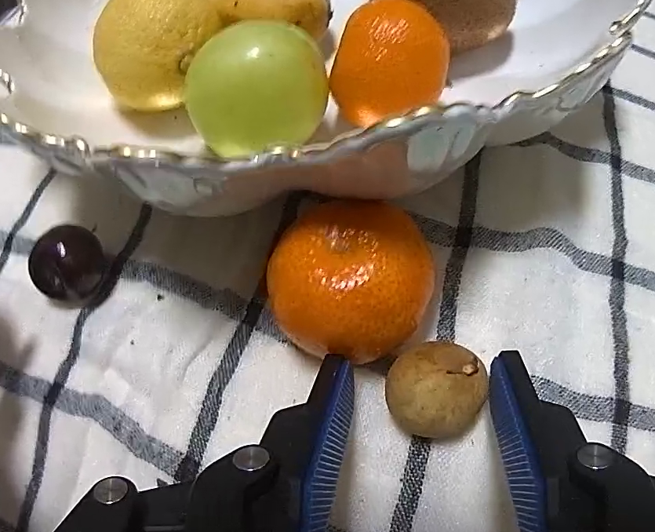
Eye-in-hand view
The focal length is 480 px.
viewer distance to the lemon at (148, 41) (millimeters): 150
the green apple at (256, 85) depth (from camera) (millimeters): 138
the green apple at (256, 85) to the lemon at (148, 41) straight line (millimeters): 51
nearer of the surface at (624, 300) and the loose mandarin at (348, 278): loose mandarin at (348, 278)
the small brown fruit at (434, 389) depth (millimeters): 113
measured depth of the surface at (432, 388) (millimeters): 113
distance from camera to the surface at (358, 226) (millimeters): 123
